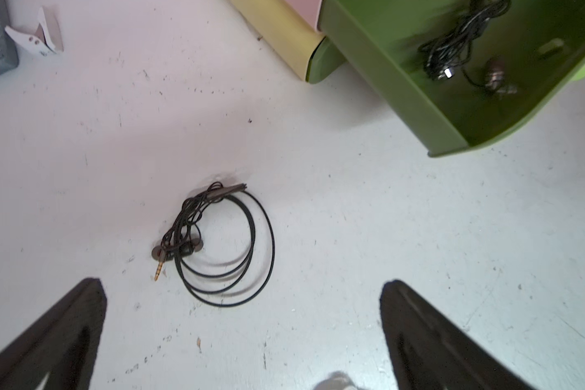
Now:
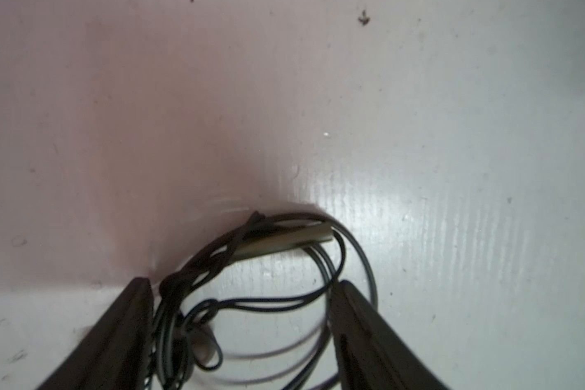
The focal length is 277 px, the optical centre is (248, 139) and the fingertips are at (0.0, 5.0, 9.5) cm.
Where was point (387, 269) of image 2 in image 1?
[282, 212]
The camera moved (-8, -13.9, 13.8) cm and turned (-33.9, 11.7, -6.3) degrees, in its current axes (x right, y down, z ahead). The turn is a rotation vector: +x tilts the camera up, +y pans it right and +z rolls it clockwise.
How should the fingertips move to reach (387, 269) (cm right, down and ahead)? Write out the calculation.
Match in image 1: (282, 212)
Lens distortion: small
With the camera's turn undone = (282, 212) rotated by (33.9, -11.7, 6.3) degrees = (225, 43)
Parallax in y = 43 - 269 = -226 px
Pixels from centre = 43 - 139 = -96 px
Depth = (focal length * move down - pixels from centre * move ahead) / parallax = (277 * (-13.9) - (-96) * 13.8) / (-226) = (-3850.3 - (-1324.8)) / (-226) = -2525.5 / (-226) = 11.2 cm
Right of the camera: about 5.6 cm
Down from the camera: about 4.9 cm
Offset = (right, down, depth) - fingertips = (5.6, 4.9, 11.2) - (0.0, 5.0, 9.5) = (5.6, -0.1, 1.7) cm
Between the fingers? no
